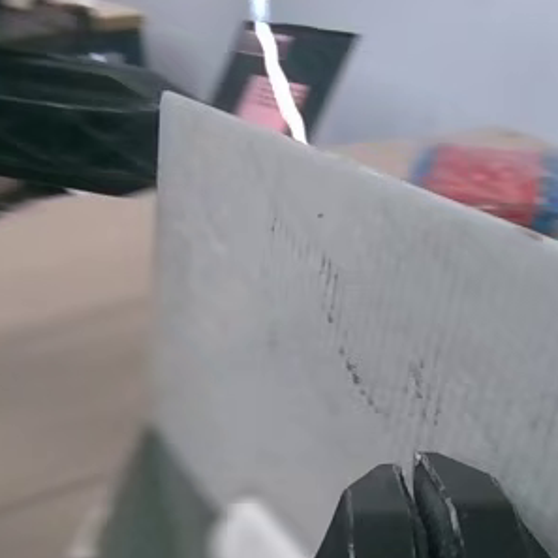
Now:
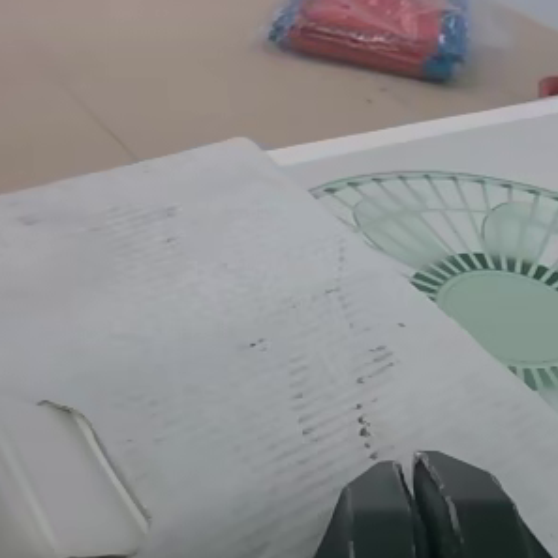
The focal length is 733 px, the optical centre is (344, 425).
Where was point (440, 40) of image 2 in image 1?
[540, 202]
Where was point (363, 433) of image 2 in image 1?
hidden
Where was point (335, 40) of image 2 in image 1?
hidden
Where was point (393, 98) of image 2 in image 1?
hidden
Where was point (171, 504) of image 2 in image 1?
out of view
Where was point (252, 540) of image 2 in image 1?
out of view
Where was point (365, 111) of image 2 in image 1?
hidden
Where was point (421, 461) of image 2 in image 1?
on the gripper
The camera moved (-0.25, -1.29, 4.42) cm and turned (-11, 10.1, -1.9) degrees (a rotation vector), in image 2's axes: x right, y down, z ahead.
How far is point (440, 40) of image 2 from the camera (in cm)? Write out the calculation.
In image 1: (540, 202)
Lens distortion: too large to triangulate
Depth by eye ≈ 40.7 cm
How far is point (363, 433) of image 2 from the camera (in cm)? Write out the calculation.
In image 1: hidden, so can't triangulate
Depth by eye ≈ 11.6 cm
